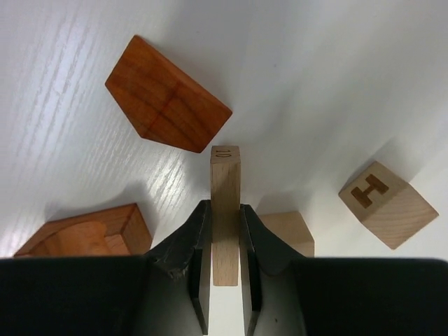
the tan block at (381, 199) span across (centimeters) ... 2.9
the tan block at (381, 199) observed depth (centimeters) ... 13.7
